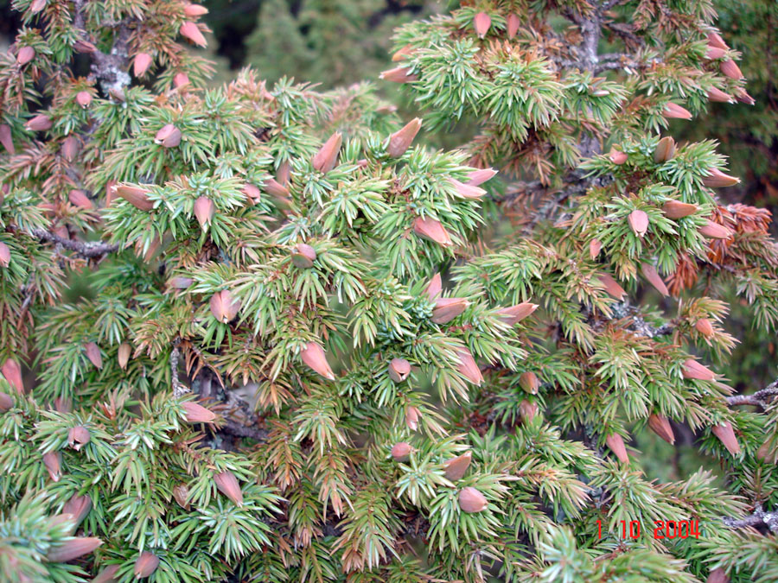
Determine the length of the immature cone at (73, 549).

1.1 cm

Where along the depth axis is the immature cone at (73, 549), counting from the camera?

13.4 cm

